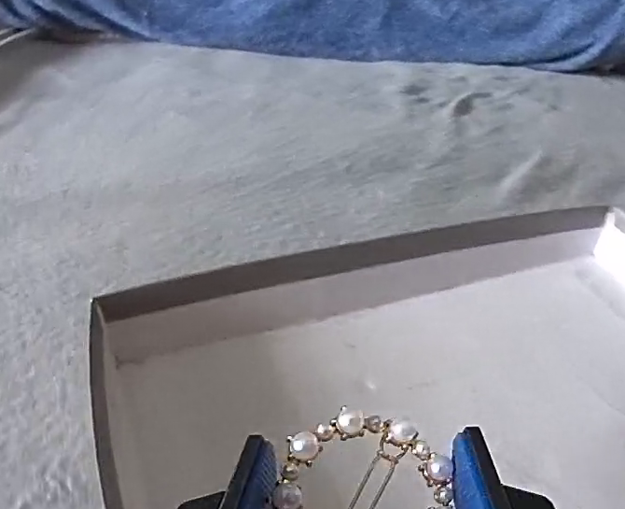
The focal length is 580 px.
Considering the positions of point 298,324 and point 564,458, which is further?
point 298,324

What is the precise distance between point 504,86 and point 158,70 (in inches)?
17.33

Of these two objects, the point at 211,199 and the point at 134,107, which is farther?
the point at 134,107

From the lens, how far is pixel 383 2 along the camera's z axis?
2.686ft

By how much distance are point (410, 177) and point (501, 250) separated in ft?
0.46

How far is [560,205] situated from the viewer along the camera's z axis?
1.327 ft

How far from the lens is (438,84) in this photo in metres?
0.68

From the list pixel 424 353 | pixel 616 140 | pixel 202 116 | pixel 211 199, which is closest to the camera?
pixel 424 353

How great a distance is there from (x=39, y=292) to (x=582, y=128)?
21.53 inches

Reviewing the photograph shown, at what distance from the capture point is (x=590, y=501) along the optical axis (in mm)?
183

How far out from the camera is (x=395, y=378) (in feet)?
0.78

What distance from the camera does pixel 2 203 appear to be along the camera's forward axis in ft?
1.21

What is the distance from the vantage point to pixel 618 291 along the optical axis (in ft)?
0.97

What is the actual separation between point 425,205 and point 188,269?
0.17 metres

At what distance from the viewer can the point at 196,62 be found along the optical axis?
2.313ft

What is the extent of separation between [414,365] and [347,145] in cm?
25.5

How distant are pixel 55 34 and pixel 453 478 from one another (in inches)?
34.47

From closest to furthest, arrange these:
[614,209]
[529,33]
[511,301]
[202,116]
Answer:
[511,301] < [614,209] < [202,116] < [529,33]

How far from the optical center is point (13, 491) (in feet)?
0.59

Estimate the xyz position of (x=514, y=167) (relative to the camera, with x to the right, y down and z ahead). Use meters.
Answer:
(0.166, -0.075, 0.454)

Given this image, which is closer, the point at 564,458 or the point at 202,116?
the point at 564,458

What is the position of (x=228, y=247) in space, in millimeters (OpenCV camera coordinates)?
(-49, -4, 332)

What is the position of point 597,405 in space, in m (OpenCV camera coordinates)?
(0.125, 0.065, 0.224)
